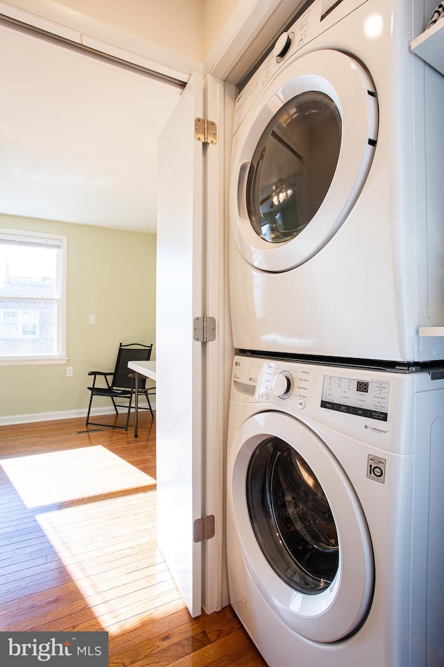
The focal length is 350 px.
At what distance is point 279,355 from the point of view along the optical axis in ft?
3.54

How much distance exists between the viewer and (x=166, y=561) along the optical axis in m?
1.61

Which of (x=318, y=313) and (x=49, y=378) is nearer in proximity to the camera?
(x=318, y=313)

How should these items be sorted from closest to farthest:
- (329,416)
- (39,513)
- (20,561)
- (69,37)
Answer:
1. (329,416)
2. (69,37)
3. (20,561)
4. (39,513)

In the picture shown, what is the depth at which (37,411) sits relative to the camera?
4023 mm

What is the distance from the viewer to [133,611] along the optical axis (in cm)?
132

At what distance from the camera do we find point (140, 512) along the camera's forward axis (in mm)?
2072

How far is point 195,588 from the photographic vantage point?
1.27 meters

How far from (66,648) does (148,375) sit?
1.33 metres

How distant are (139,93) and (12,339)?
311cm

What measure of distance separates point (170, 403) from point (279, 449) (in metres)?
0.60

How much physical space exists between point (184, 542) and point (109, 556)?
0.57 m

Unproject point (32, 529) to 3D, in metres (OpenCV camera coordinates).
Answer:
(-1.03, 1.07, 1.91)

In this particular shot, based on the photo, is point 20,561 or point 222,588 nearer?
point 222,588

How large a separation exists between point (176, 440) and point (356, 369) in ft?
2.92

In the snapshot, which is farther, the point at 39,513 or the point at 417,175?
the point at 39,513

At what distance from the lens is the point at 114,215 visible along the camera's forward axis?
3.88 metres

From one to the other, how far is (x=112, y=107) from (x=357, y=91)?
5.85 feet

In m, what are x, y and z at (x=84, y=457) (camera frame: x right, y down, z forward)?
(-1.15, 1.04, 2.95)

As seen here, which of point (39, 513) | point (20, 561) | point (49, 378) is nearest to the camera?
point (20, 561)

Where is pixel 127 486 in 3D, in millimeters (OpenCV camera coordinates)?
(-644, 1050, 2404)

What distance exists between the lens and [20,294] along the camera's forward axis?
3982 mm

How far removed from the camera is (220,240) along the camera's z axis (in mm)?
1278
